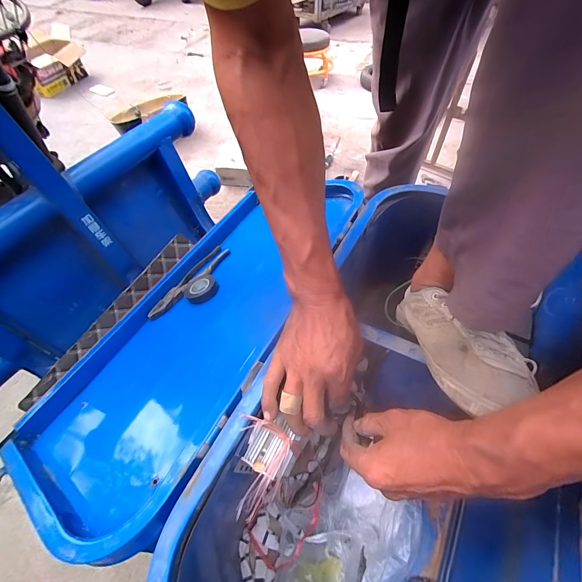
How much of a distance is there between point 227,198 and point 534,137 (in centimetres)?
119.1

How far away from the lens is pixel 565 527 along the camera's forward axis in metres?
0.265

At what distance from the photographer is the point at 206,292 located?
0.532 meters

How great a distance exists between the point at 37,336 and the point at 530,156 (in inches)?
29.06

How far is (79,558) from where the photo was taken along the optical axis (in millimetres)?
268

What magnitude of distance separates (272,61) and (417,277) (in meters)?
0.290

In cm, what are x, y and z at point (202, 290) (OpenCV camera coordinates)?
(-16.0, 0.0, 54.0)

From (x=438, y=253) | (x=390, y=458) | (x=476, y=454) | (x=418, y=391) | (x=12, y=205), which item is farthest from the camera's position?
(x=12, y=205)

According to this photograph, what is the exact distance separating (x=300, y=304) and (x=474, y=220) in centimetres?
18.6

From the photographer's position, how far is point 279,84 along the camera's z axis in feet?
0.905

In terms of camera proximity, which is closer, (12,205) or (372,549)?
(372,549)

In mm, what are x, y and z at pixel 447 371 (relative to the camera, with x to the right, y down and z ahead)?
(150, 78, 289)

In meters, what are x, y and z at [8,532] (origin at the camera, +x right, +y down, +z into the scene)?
(-0.594, 0.509, 0.631)

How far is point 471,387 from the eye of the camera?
266mm

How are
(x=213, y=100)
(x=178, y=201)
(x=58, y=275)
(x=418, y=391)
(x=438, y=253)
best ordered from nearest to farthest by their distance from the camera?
1. (x=438, y=253)
2. (x=418, y=391)
3. (x=58, y=275)
4. (x=178, y=201)
5. (x=213, y=100)

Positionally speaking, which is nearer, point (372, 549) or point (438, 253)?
point (438, 253)

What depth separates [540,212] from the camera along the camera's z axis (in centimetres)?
19.0

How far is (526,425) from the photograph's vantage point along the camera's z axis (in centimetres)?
20.3

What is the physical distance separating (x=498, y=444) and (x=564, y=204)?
0.162m

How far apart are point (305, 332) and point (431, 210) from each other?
0.374 meters

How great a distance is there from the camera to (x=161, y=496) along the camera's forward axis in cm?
29.2

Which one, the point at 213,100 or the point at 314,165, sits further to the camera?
the point at 213,100

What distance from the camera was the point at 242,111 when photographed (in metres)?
0.272
